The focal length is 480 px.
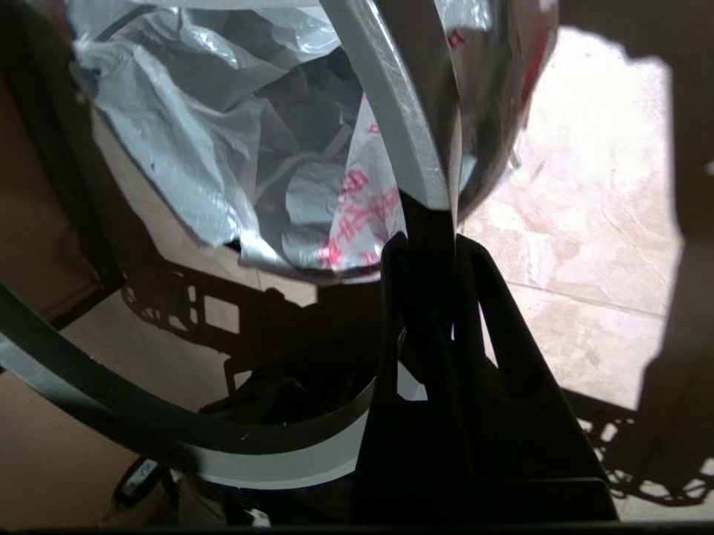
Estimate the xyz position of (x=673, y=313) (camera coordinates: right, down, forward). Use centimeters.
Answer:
(35.8, 5.2, 50.3)

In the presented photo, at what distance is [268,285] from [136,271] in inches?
10.70

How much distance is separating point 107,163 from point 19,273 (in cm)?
20.0

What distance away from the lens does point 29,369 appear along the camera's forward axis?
214mm

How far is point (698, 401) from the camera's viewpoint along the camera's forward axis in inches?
21.58

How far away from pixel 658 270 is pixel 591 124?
0.590ft

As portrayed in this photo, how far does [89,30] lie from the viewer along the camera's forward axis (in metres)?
0.269

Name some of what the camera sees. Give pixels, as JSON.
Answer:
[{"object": "hoop", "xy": [396, 97]}]

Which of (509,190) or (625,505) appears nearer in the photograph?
(509,190)

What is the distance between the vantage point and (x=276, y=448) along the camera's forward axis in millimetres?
193

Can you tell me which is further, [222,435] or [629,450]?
[629,450]

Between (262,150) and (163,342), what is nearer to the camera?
(262,150)

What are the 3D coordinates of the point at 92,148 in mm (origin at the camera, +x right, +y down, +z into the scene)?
(-383, -175, 738)

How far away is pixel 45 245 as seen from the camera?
75.4cm

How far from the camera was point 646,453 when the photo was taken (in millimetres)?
623

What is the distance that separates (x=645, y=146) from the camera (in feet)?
1.400

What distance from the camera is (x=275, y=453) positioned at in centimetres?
19.0

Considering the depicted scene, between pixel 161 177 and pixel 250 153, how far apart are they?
56 mm
